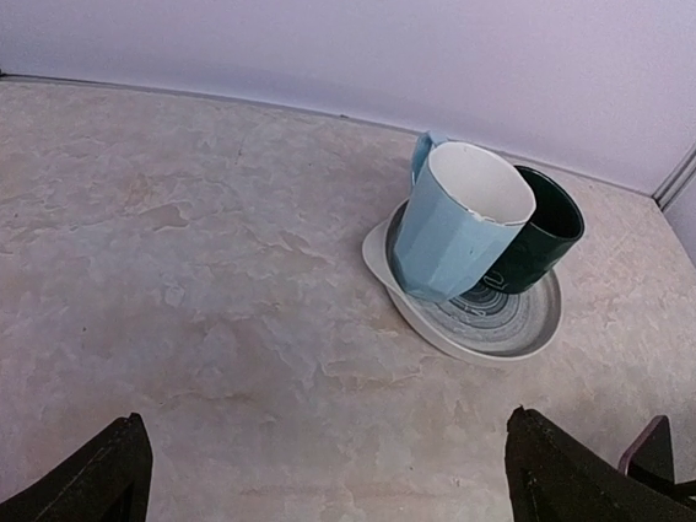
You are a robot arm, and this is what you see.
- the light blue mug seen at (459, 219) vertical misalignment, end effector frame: Down: 2.2 cm
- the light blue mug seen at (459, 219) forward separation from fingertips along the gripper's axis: 17.5 cm
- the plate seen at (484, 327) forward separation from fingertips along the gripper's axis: 20.7 cm
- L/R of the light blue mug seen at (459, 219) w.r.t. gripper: Right
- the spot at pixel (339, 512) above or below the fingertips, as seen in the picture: Below
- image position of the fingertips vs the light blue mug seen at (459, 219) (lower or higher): Lower
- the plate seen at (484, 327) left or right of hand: Right
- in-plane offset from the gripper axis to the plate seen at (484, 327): Right: 13.7 cm / down: 13.6 cm
